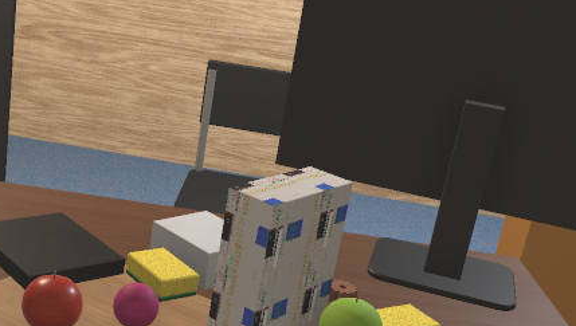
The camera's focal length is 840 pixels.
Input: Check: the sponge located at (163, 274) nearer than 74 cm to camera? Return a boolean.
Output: false
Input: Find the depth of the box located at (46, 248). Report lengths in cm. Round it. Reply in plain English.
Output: From the viewpoint of this photo, the box located at (46, 248) is 113 cm away.
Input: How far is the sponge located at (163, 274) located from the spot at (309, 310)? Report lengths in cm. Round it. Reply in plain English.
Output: A string stretched from the sponge located at (163, 274) to the spot at (309, 310) would measure 20 cm.
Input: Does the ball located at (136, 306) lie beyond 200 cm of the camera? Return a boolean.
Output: false
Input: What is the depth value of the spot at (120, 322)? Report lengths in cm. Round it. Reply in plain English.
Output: The spot at (120, 322) appears at a camera distance of 100 cm.
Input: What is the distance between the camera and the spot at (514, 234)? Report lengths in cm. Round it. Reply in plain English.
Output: The camera sees the spot at (514, 234) at a depth of 245 cm.
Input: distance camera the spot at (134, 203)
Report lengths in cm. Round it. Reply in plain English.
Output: The spot at (134, 203) has a depth from the camera of 143 cm.
